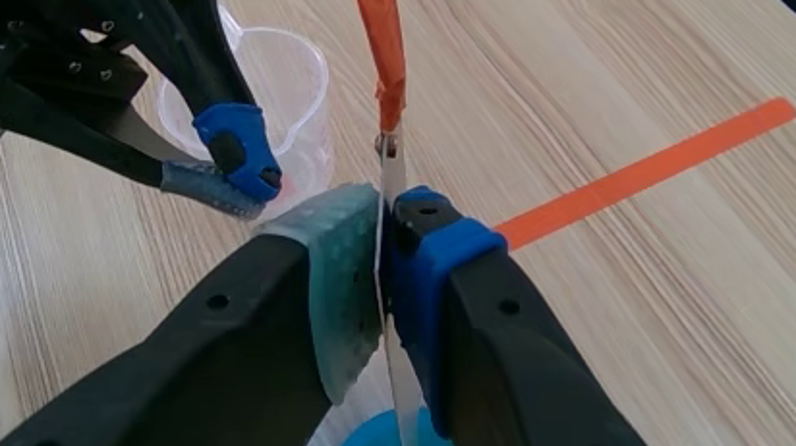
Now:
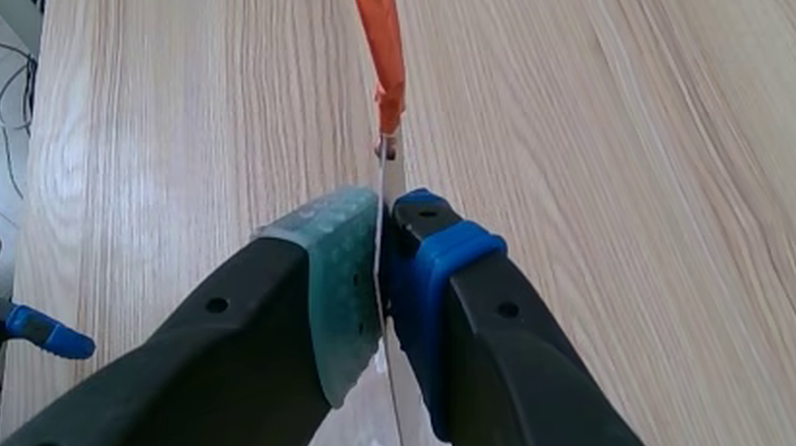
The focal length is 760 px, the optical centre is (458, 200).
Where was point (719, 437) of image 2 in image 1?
[433, 106]
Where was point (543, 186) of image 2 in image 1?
[302, 4]
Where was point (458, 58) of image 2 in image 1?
out of view
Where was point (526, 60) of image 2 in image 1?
out of view
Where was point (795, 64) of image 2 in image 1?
out of view
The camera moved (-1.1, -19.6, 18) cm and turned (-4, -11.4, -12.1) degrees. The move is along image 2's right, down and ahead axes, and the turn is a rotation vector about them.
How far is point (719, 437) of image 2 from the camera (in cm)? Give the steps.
Same point in image 1: (433, 106)
Lens distortion: small
Without the rotation = (433, 106) rotated by (4, 11.4, 12.1) degrees = (612, 63)
Shift in y = 63 − 437 = -374 px
Pixels from centre = 63 − 200 = -137 px
Depth = (focal length × move down − pixels from centre × move ahead) ÷ shift = (760 × (-19.6) − (-137) × 18) ÷ (-374) = (-14896 − (-2466)) ÷ (-374) = -12430 ÷ (-374) = 33.2 cm
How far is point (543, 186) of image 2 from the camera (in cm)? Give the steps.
Same point in image 1: (302, 4)
Lens distortion: small
Without the rotation = (302, 4) rotated by (4, 11.4, 12.1) degrees = (503, -63)
Shift in y = -63 − 186 = -249 px
Pixels from centre = -63 − 200 = -263 px
Depth = (focal length × move down − pixels from centre × move ahead) ÷ shift = (760 × (-19.6) − (-263) × 18) ÷ (-249) = (-14896 − (-4734)) ÷ (-249) = -10162 ÷ (-249) = 40.8 cm
